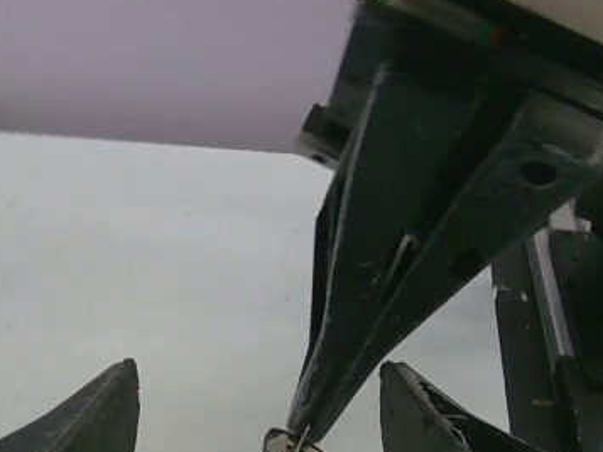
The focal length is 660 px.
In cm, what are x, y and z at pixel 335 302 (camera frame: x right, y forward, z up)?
(0.9, 18.1, -2.1)

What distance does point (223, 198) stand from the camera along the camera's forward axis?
0.684 m

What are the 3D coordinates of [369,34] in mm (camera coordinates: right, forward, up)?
(14, 147, 41)

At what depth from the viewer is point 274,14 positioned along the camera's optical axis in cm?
77.5

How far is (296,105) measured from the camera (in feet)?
2.710

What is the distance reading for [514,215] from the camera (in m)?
0.157

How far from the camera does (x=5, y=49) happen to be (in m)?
0.848

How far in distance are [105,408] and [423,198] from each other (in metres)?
0.092

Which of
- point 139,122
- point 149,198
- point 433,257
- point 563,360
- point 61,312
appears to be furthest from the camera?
point 139,122

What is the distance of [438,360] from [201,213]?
0.288 m

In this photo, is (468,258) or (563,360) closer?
(468,258)

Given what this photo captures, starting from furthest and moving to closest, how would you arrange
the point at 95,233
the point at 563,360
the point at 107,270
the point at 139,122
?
1. the point at 139,122
2. the point at 95,233
3. the point at 107,270
4. the point at 563,360

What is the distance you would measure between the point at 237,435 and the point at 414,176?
0.968ft

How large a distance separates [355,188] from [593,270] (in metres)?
0.394

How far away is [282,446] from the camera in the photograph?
204 millimetres

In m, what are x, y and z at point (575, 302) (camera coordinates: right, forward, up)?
(0.210, 0.514, -0.060)

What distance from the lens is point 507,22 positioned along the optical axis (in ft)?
0.473

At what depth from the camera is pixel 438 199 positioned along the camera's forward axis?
165 millimetres

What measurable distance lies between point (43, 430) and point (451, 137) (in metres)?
0.104

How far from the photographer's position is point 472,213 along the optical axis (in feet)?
0.525

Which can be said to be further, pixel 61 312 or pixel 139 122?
pixel 139 122

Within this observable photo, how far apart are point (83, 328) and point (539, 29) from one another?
433mm

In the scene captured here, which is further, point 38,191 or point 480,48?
point 38,191
